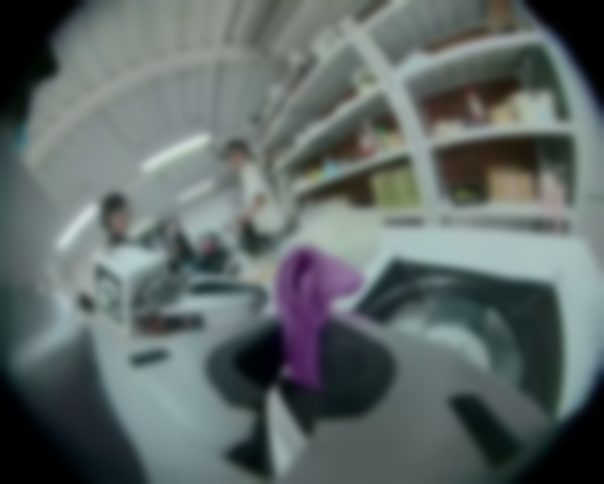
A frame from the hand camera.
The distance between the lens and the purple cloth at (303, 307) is 84 mm.
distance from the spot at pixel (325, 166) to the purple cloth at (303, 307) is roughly 2274 mm
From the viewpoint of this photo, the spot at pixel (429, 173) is 642 mm away.
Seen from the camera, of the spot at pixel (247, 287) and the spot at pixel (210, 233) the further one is the spot at pixel (210, 233).
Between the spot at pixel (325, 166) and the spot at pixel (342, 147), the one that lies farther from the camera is the spot at pixel (325, 166).
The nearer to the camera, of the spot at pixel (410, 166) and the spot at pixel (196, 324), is the spot at pixel (196, 324).
